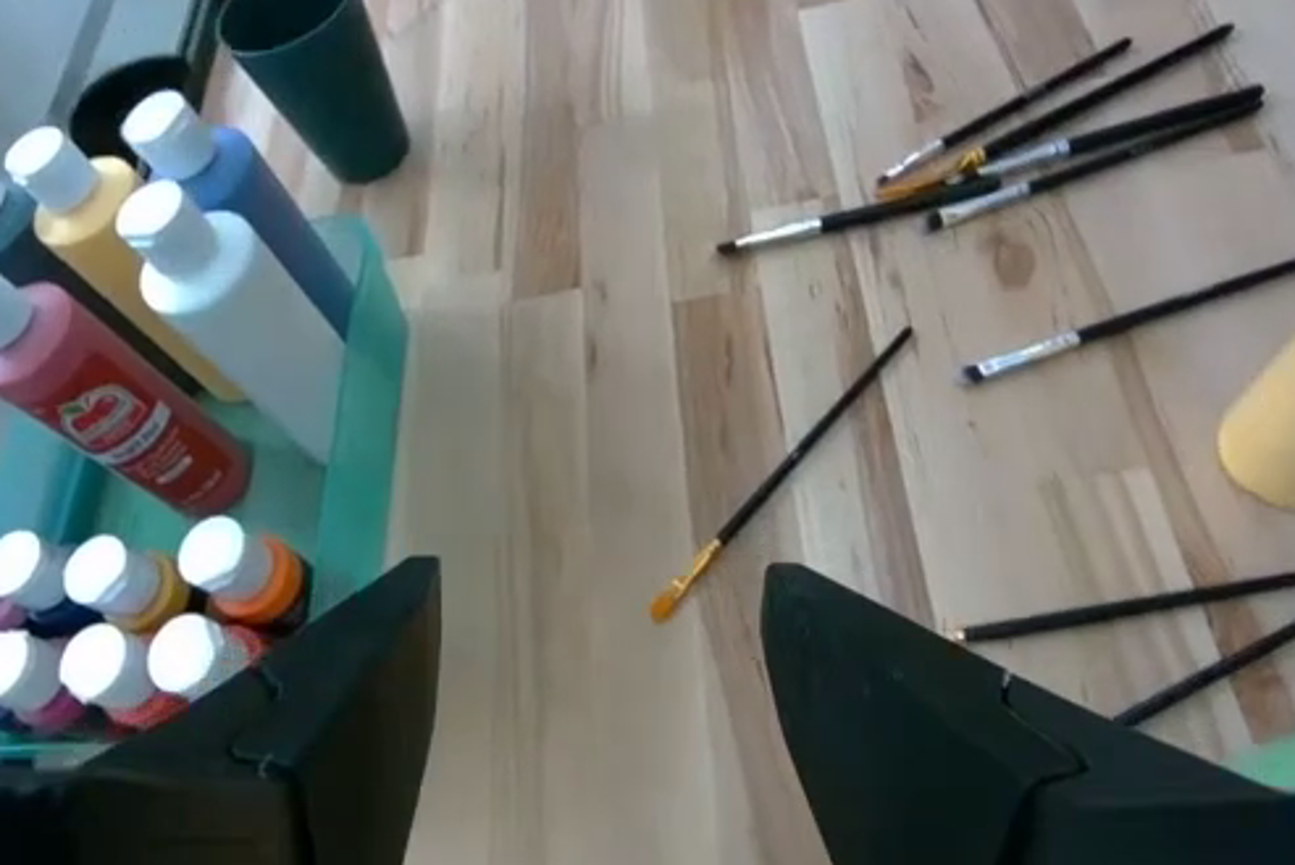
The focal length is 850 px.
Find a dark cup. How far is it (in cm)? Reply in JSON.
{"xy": [316, 80], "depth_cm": 44.9}
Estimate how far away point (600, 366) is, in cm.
41.5
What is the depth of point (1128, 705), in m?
0.292
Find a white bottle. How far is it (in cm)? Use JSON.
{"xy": [224, 277], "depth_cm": 31.3}
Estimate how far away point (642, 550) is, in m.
0.366
